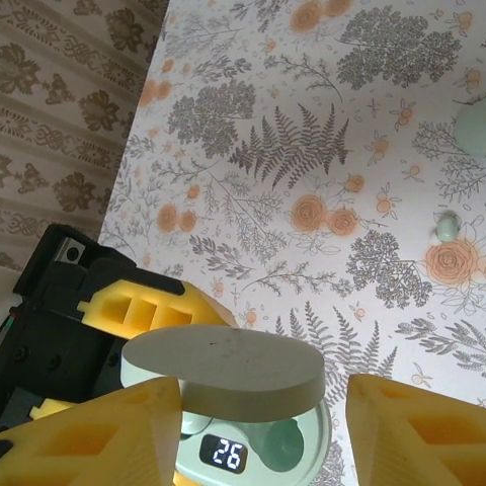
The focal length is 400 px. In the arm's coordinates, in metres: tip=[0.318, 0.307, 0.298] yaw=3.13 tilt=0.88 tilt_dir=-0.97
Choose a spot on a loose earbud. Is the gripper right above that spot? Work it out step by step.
Loose earbud: at (448, 227)
Spot straight below the gripper: (264, 393)
Gap right in the picture ≈ 0.006 m
Gap up in the picture ≈ 0.102 m
Picture right, in the arm's axes = (cos(yaw), sin(yaw)) = (cos(3.13), sin(3.13)) = (-1.000, 0.012)
Picture up, in the arm's axes = (-sin(yaw), cos(yaw)) = (-0.012, -1.000)
Move = gap right · picture right + gap up · picture up = 0.006 · (-1.000, 0.012) + 0.102 · (-0.012, -1.000) = (-0.007, -0.102) m
New position = tip + move = (0.318, 0.307) + (-0.007, -0.102) = (0.311, 0.205) m
Length of the move = √((-0.007)² + (-0.102)²) = 0.102 m
Lined up (within 0.02 m)? 0.102 ≥ 0.02, so no
